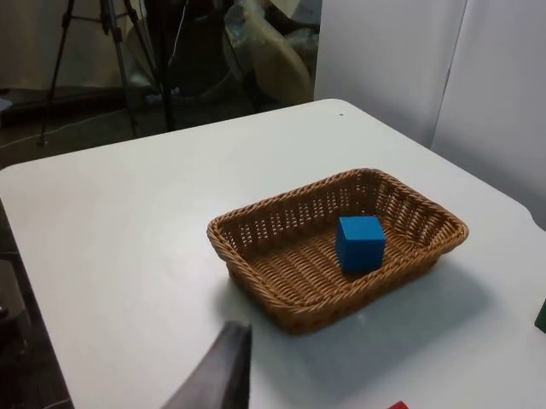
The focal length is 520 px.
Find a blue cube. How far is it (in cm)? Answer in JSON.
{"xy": [361, 236], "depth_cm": 63.6}
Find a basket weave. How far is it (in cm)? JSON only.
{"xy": [274, 243], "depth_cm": 69.7}
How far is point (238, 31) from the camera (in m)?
2.385
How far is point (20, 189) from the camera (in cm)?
79.4
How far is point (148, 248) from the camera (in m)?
0.696
